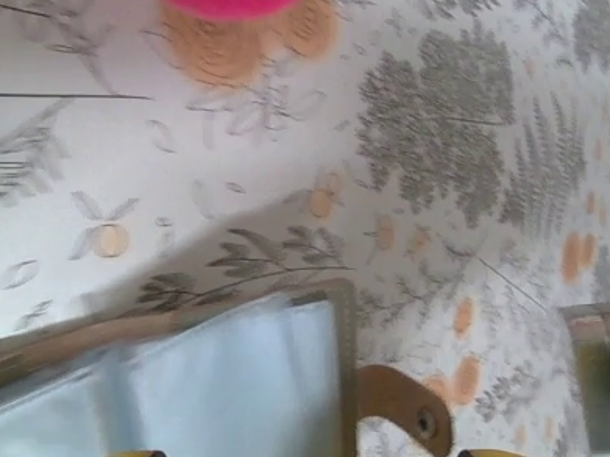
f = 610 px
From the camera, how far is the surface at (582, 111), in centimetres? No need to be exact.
46 centimetres
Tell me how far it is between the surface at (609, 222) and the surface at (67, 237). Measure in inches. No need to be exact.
19 inches
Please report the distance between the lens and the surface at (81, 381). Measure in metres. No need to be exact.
0.15 metres
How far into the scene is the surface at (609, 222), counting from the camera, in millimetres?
529 millimetres
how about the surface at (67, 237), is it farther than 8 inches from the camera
no
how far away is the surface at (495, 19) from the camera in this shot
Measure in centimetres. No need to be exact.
34 centimetres
